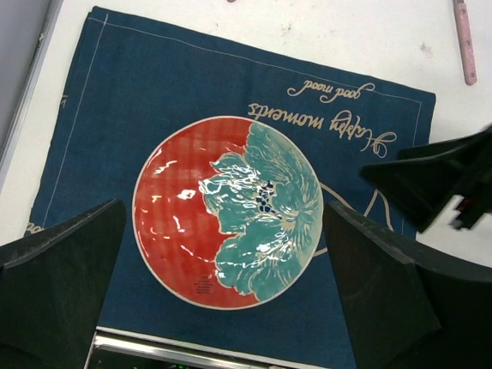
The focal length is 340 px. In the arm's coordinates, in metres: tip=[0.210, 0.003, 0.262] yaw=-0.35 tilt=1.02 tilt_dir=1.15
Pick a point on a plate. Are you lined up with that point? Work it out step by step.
Plate: at (229, 202)
Where the gripper would land if it went straight down: (209, 211)
Offset right in the image: about 0.023 m
Offset up in the image: about 0.010 m
Image right, in the arm's axes = (cos(yaw), sin(yaw)) = (cos(-0.35), sin(-0.35)) = (0.939, -0.343)
Image up, in the arm's axes = (-sin(yaw), cos(yaw)) = (0.343, 0.939)
Move = offset right * image right + offset up * image up = 0.023 * (0.939, -0.343) + 0.010 * (0.343, 0.939) = (0.025, 0.002) m
New position = tip + move = (0.210, 0.003) + (0.025, 0.002) = (0.235, 0.005) m
Length of the move = sqrt(0.025^2 + 0.002^2) = 0.025 m
Lined up (within 0.02 m)? 0.025 >= 0.02, so no
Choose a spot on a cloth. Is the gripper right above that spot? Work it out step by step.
Cloth: at (147, 77)
Where the gripper would land if it went straight down: (209, 211)
Offset right in the image: about -0.078 m
Offset up in the image: about 0.162 m
Image right, in the arm's axes = (cos(yaw), sin(yaw)) = (cos(-0.35), sin(-0.35)) = (0.939, -0.343)
Image up, in the arm's axes = (-sin(yaw), cos(yaw)) = (0.343, 0.939)
Move = offset right * image right + offset up * image up = -0.078 * (0.939, -0.343) + 0.162 * (0.343, 0.939) = (-0.018, 0.179) m
New position = tip + move = (0.210, 0.003) + (-0.018, 0.179) = (0.192, 0.182) m
Length of the move = sqrt((-0.018)^2 + 0.179^2) = 0.180 m
Lined up (within 0.02 m)? 0.180 >= 0.02, so no
